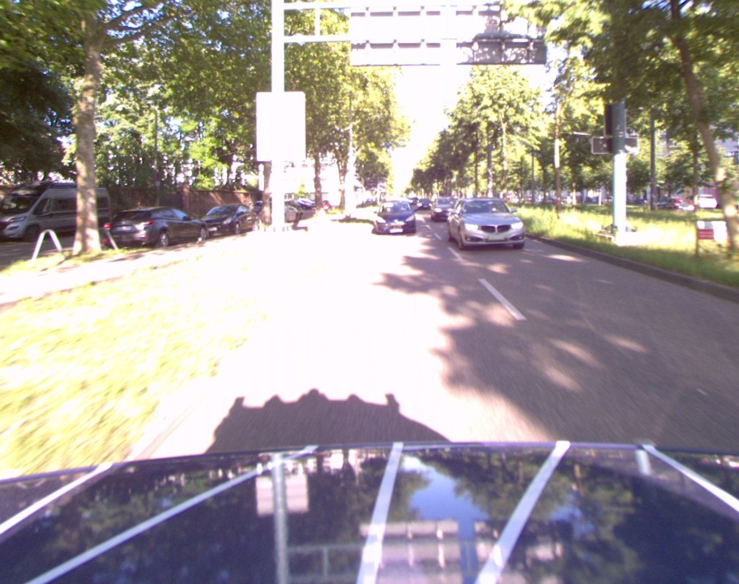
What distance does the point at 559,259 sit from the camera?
12.1 metres

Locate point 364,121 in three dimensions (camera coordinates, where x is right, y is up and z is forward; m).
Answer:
(-0.36, 16.36, 44.83)

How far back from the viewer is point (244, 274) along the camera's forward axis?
9.86 meters

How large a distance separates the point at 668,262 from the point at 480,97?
19.4 metres

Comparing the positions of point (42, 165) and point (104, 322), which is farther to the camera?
point (42, 165)

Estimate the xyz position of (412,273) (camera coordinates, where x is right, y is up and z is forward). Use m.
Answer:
(0.98, 0.45, 10.71)

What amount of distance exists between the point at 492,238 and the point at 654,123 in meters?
24.0

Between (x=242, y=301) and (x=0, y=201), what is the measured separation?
2142 centimetres

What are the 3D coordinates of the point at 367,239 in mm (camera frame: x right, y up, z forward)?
(-38, 2161, 19554)

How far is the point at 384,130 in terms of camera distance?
46.7 metres

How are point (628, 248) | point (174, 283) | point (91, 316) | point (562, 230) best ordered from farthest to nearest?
point (562, 230) > point (628, 248) > point (174, 283) > point (91, 316)

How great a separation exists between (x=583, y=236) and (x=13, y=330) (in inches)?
549

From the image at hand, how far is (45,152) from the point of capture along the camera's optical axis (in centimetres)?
2774

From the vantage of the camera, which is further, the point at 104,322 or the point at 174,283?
the point at 174,283

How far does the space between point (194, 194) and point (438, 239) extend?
96.4ft

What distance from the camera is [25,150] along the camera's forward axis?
2607cm

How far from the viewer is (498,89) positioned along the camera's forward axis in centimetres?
2459

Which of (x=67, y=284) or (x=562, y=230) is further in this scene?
(x=562, y=230)

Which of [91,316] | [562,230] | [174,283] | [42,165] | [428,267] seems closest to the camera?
[91,316]

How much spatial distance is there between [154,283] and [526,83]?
77.4 ft

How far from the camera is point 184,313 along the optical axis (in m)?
6.91

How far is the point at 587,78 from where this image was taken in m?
15.9

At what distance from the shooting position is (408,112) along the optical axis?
54.0 metres
